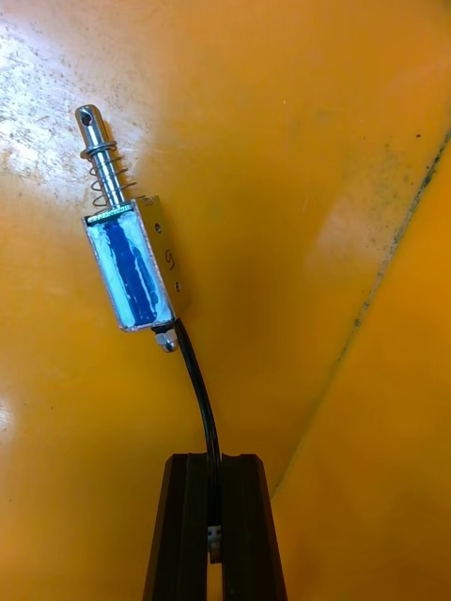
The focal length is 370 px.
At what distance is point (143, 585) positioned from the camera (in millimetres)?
134

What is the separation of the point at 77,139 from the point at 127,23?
0.031 m

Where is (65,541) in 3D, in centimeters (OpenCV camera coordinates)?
(-5.1, 8.5, 12.4)

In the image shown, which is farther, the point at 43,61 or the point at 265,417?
the point at 265,417

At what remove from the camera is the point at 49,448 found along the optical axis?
0.114 meters

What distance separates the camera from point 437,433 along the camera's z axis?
87 millimetres

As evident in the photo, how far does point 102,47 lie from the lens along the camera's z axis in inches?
3.53

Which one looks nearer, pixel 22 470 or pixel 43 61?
pixel 43 61

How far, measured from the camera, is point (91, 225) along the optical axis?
0.282ft

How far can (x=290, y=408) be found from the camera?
12.5cm

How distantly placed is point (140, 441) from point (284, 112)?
4.26 inches

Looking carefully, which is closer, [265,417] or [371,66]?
[371,66]

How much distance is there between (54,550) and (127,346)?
78 millimetres

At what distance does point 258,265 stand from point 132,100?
0.183 ft

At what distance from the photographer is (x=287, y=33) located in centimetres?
9.6

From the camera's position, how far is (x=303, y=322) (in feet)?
0.386

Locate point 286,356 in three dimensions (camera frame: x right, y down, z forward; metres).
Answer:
(0.023, 0.021, 0.120)
